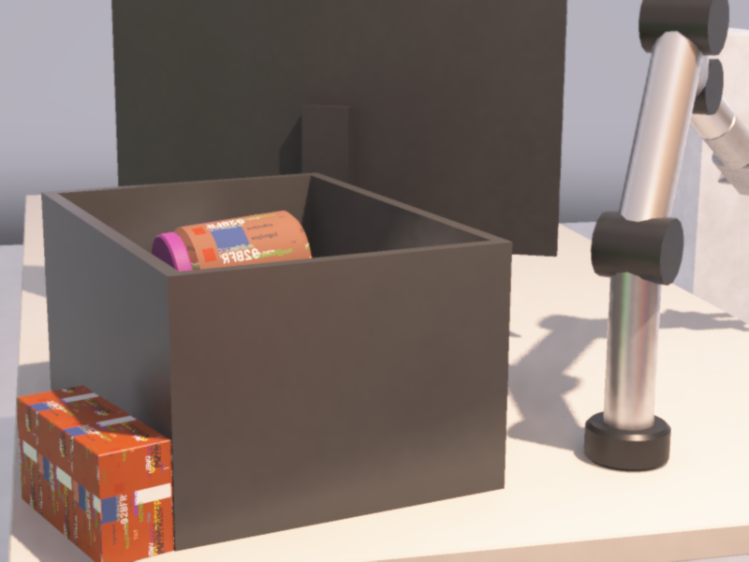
**Question:** Which is closer to the camera if you compare the monitor @ (353, 101) and the box @ (96, 474)?
**Answer:** The box

**Question:** Any idea how far the box @ (96, 474) is from point (436, 228), in cm? No need to be exact. Write numbers in words.
**Answer:** Thirty-nine centimetres

**Question:** Need depth of point (319, 235) from the camera. [cm] No need to be exact. Write numbers in words.
**Answer:** One hundred forty-eight centimetres

